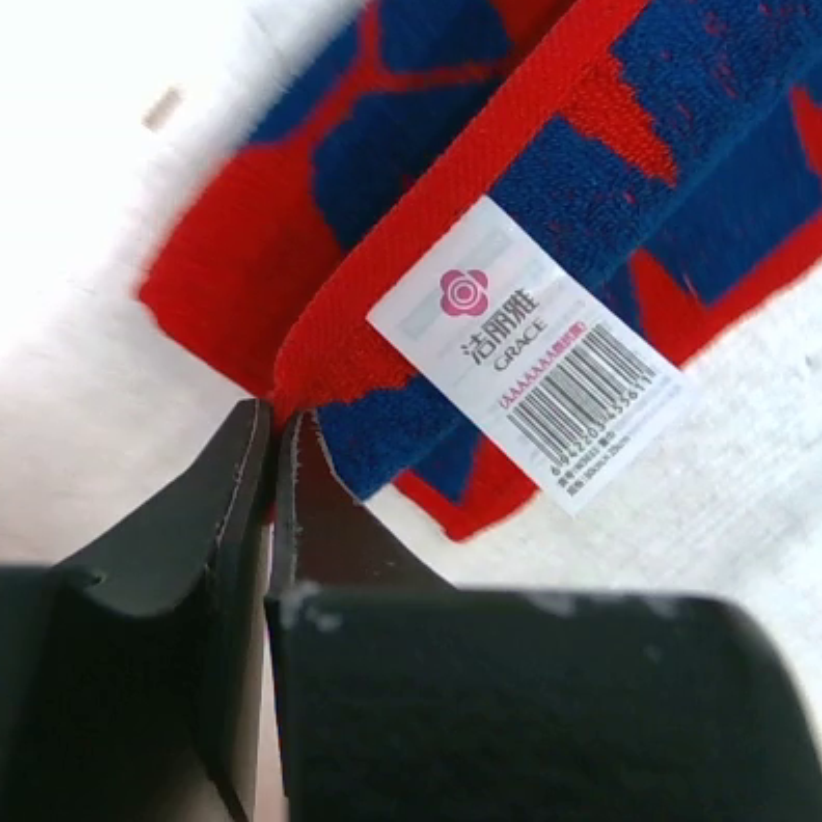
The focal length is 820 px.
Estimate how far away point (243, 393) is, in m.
0.202
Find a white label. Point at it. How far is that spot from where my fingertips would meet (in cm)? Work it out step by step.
Where the fingertips would meet: pixel (275, 427), depth ≈ 14.9 cm
White label: pixel (507, 335), depth ≈ 15.0 cm
Ahead = object depth - fingertip depth = 15.0 - 14.9 = 0.1 cm
Right of the fingertips ≈ 4.3 cm
Down from the fingertips ≈ -1.7 cm
Straight-line distance = √(ahead² + right² + down²) = √(0.1² + 4.3² + (-1.7)²) = 4.6 cm
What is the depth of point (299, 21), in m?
0.173
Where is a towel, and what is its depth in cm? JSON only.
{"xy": [744, 75], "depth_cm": 15.3}
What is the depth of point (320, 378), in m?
0.153
